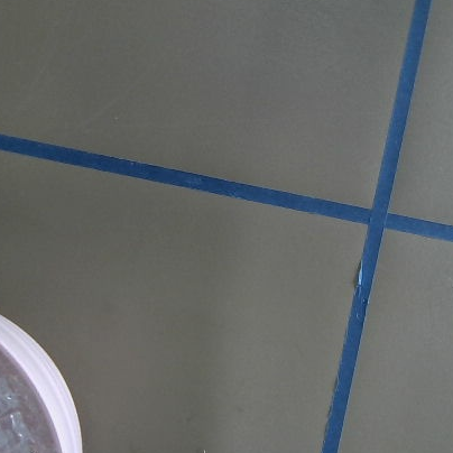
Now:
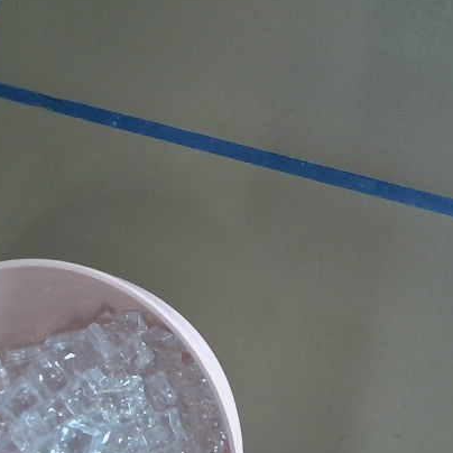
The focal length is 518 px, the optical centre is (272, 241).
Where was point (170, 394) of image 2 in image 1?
[11, 397]
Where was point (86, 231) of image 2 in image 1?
out of view
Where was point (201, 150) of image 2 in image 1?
[29, 156]
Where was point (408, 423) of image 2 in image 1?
[248, 397]
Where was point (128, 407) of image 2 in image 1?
out of view
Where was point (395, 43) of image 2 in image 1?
[209, 46]
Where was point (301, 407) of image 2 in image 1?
[148, 395]
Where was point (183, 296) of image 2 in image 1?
[23, 302]
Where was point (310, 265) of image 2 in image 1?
[146, 260]
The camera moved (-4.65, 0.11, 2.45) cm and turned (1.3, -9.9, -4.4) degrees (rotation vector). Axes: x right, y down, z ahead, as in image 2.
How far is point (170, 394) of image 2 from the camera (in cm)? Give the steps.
In image 1: (11, 397)
Lens distortion: small
Corrected for the turn = (11, 397) rotated by (-1.3, 9.9, 4.4) degrees = (103, 383)
Parallax in x = 103 - 170 = -67 px
Pixels from centre = 103 - 272 = -169 px
Depth = (focal length * move right - pixels from centre * move ahead) / parallax = (518 * (-4.65) - (-169) * 2.45) / (-67) = (-2408.7 - (-414.05)) / (-67) = -1994.65 / (-67) = 29.8 cm
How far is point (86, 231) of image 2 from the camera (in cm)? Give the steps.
In image 1: out of view, so can't triangulate
Depth ≈ 34.3 cm
